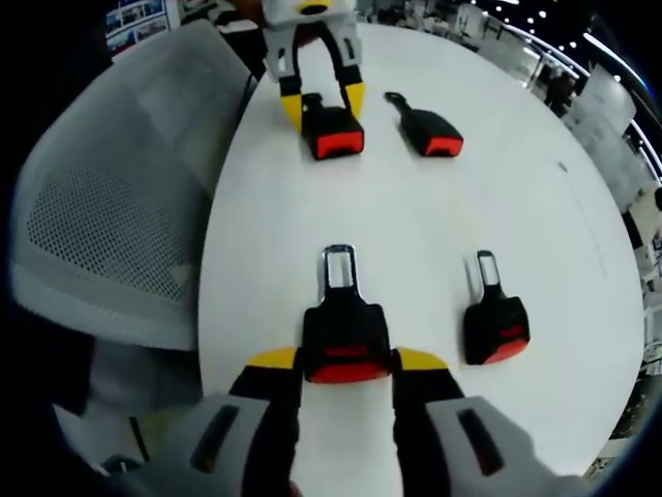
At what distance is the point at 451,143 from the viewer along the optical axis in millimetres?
183

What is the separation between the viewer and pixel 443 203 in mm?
180

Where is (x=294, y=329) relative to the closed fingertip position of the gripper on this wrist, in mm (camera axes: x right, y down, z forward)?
(-33, -12, 11)

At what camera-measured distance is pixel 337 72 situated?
16.7 cm

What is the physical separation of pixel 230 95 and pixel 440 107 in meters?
0.33

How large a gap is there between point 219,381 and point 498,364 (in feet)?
0.69

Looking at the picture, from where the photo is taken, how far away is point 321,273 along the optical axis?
5.98 inches

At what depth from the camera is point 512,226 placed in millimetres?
175

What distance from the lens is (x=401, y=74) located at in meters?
0.31

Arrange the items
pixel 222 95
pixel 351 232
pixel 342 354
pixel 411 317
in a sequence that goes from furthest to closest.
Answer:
pixel 222 95 > pixel 351 232 > pixel 411 317 > pixel 342 354

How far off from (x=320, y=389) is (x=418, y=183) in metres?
0.19

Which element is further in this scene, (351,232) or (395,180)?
(395,180)

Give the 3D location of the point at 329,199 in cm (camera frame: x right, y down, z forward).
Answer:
(-0.8, -4.5, 17.7)

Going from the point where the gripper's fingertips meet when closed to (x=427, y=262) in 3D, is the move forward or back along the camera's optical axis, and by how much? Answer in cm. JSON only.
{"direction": "forward", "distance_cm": 3.2}

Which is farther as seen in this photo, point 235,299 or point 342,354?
point 235,299

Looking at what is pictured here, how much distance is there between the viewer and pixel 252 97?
257 millimetres

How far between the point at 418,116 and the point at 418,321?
8.23 inches

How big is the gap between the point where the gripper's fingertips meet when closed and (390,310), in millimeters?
43

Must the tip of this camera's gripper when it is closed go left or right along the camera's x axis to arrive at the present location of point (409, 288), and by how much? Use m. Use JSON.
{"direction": "right", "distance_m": 0.046}

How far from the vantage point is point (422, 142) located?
0.622 ft

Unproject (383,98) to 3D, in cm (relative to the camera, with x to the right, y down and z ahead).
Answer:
(6.5, -22.4, 25.5)

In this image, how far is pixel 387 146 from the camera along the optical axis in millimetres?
207

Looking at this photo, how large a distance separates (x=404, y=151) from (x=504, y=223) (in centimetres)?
12.9

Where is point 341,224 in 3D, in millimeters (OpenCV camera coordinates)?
(2, -23, 168)

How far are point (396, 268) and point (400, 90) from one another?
0.31m

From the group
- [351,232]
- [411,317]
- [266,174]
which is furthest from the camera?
[266,174]

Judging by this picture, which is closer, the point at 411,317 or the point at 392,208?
the point at 411,317
